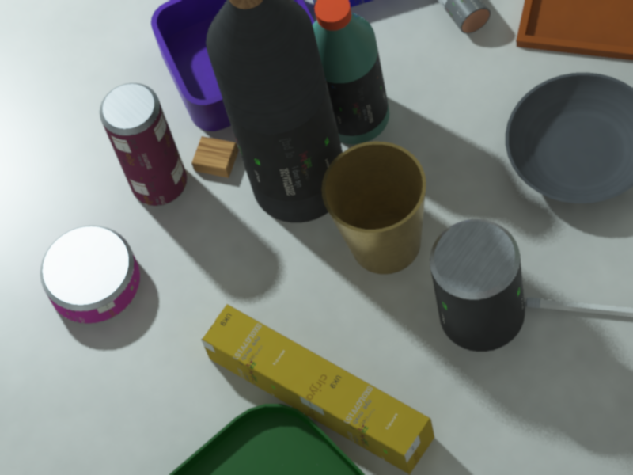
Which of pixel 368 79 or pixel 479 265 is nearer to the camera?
pixel 479 265

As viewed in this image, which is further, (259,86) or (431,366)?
(431,366)

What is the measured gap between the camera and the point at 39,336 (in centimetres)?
175.7

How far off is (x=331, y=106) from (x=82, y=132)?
0.286 meters

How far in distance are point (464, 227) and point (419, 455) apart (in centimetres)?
19.4

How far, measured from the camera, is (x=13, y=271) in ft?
5.880

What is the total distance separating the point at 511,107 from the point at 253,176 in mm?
254

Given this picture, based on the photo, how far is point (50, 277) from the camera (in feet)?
5.720

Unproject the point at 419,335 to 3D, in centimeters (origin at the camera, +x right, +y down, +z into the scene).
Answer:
(8.9, 8.5, 170.8)

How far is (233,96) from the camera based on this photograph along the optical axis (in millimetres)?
1606

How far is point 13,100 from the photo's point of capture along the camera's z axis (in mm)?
1881

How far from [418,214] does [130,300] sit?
0.912 ft

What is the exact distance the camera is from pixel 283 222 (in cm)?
177.9

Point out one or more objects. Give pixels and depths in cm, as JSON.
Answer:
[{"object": "cup", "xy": [376, 202], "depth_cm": 175.0}, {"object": "can", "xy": [478, 285], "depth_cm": 160.0}]

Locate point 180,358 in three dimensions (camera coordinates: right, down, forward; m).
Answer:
(-0.120, 0.106, 1.728)

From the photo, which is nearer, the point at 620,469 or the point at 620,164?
the point at 620,469

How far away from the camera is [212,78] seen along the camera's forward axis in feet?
6.099

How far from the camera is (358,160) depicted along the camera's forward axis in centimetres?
169.9
